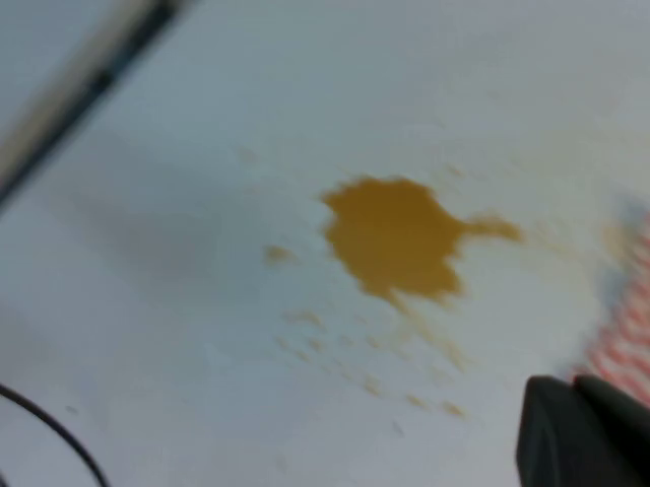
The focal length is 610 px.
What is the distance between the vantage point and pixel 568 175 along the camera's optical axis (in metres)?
0.35

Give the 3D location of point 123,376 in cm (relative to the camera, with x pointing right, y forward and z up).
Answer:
(-11.4, 36.4, -7.5)

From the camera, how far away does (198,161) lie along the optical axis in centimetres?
39.3

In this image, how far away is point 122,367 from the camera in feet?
1.20

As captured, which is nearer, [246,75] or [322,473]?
[322,473]

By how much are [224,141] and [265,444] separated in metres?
0.19

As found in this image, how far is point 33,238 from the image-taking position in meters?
0.40

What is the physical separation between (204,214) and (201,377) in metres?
0.10

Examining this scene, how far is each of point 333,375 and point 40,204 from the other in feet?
0.74

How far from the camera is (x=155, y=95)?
41.4 centimetres

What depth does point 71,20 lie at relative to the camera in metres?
0.44

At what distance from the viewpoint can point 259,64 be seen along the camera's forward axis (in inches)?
15.95

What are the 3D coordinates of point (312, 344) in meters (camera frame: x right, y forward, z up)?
(-0.003, 0.348, -0.053)

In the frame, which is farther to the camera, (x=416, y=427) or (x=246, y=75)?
(x=246, y=75)

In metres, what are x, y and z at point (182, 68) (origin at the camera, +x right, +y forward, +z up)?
(-0.091, 0.416, 0.123)

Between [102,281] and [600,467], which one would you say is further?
[102,281]

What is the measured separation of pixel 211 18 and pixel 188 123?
7.9 centimetres

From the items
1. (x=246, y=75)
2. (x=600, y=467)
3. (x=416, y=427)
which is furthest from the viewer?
(x=246, y=75)

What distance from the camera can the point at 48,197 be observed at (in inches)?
16.08

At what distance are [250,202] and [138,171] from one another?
0.263 ft

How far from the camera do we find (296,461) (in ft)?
1.08

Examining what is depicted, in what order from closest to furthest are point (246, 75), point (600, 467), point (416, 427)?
1. point (600, 467)
2. point (416, 427)
3. point (246, 75)

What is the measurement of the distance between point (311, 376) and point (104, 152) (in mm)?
205
